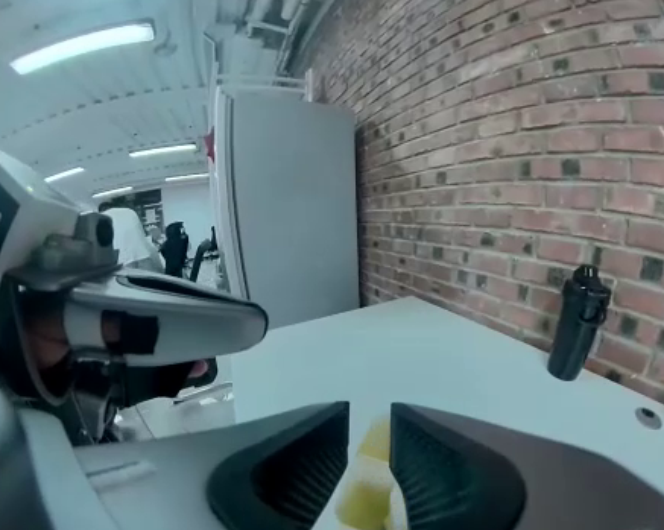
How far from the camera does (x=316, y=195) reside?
0.893m

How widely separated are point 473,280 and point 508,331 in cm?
16.7

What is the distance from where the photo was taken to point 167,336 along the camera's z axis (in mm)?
96

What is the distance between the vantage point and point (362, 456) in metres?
0.144

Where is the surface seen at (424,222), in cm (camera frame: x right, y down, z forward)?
(29.5, -14.3, 70.0)

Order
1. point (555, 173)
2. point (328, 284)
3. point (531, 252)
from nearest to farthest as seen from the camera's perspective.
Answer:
point (555, 173) → point (531, 252) → point (328, 284)

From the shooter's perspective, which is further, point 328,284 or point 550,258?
point 328,284

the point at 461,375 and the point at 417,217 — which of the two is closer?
the point at 461,375

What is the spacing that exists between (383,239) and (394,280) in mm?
175

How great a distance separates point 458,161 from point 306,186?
0.541 metres

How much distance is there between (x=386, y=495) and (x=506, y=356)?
40.1 cm

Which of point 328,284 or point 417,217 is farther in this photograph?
point 328,284

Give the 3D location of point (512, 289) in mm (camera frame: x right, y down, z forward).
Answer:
(427, 49, 440)

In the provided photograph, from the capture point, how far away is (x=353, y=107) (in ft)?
3.313

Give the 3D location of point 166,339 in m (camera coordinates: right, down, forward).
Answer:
(-0.080, 0.033, 0.096)

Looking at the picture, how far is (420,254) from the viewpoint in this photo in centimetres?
73.4

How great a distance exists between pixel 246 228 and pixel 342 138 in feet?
1.696

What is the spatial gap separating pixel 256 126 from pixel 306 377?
813mm

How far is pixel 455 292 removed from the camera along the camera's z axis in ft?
2.003

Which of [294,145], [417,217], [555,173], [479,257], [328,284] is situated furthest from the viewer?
[328,284]

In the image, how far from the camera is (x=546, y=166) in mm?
339

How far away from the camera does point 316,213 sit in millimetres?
905

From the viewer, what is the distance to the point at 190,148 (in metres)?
3.767
